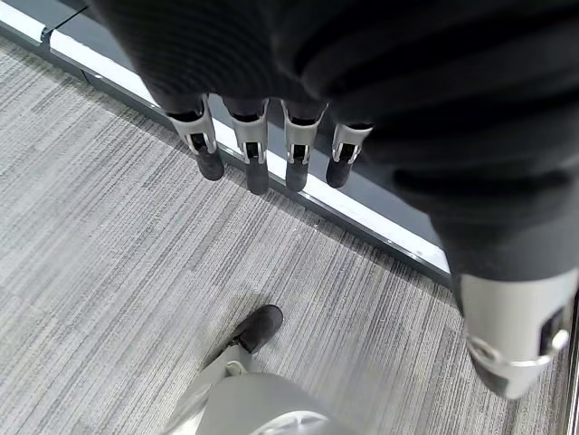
Now find how far point <65, 380> is from point <420, 147>. Give it in centimeters.
Answer: 65.7 centimeters.
Depth reading at point <65, 380> (centimeters)?
Answer: 48.6 centimeters.
Give the 3D distance separating point <108, 64> and point <167, 401>. Give it in centimeters.
Answer: 67.2 centimeters.
Identify the one closer to the camera: point <167, 401> or point <108, 64>.
Answer: Point <167, 401>.
